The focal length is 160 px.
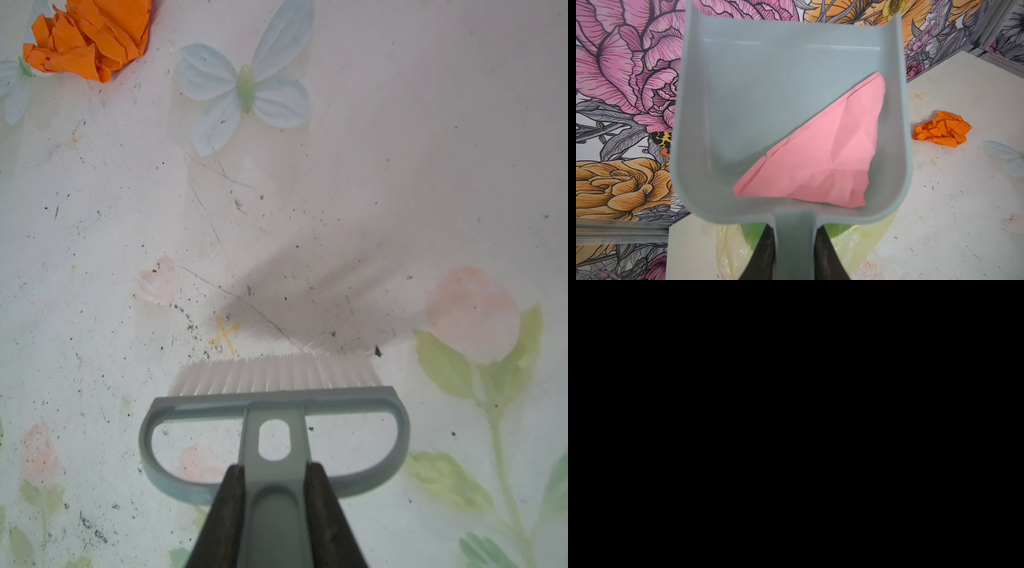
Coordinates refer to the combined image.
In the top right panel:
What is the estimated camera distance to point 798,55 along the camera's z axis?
0.11 metres

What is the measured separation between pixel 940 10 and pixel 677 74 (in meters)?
0.58

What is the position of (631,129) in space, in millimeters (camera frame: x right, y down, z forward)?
(-295, -9, 285)

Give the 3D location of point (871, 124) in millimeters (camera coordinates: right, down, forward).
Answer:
(50, -6, 103)

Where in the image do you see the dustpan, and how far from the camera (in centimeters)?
(770, 109), 10.5 centimeters

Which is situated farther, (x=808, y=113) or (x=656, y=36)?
(x=656, y=36)

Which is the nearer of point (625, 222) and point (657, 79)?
point (657, 79)

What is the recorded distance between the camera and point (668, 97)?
27.5 cm

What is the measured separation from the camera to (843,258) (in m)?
0.17

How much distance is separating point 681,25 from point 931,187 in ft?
1.80

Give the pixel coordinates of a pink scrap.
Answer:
[818, 155]

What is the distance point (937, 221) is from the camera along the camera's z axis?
0.33 meters

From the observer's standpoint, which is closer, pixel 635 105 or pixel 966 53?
pixel 635 105

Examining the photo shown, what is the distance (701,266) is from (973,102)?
2.787ft

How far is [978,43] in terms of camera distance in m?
0.50

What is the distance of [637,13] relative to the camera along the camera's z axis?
195 millimetres

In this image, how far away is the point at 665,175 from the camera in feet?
1.30

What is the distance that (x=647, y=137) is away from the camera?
308 millimetres
